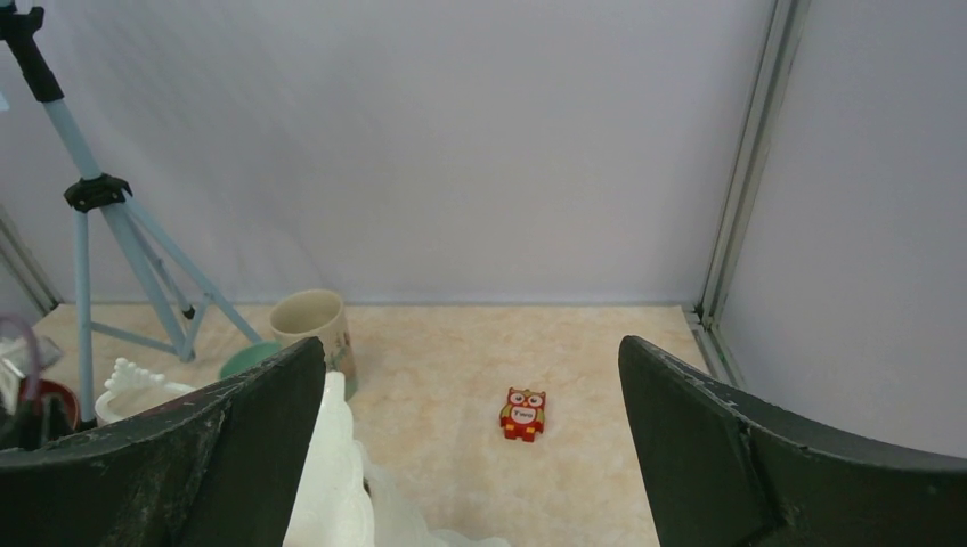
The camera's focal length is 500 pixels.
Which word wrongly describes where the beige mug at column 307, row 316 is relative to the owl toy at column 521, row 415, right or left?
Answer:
right
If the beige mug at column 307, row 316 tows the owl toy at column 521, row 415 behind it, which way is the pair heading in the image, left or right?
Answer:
left
